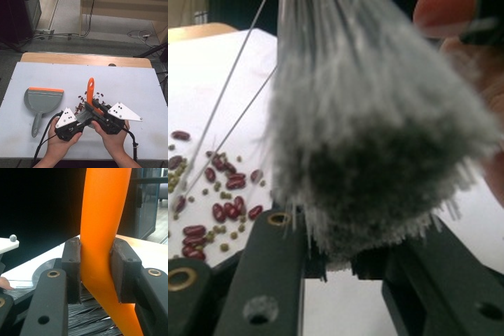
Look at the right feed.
Estimate, in the real 3D scene, the distance from pixel (421, 317) to pixel (206, 101). (in cm)

33.3 centimeters

Is it more than 10 centimeters from the camera to pixel (421, 317)? Yes or no?

no

Can you tell me which is farther away, pixel (168, 157) or pixel (329, 305)?

pixel (168, 157)

Estimate the distance between the camera and pixel (248, 163). (in cm)

27.3 centimeters

distance from pixel (342, 217) to pixel (168, 157)? (in cm)

24.1 centimeters

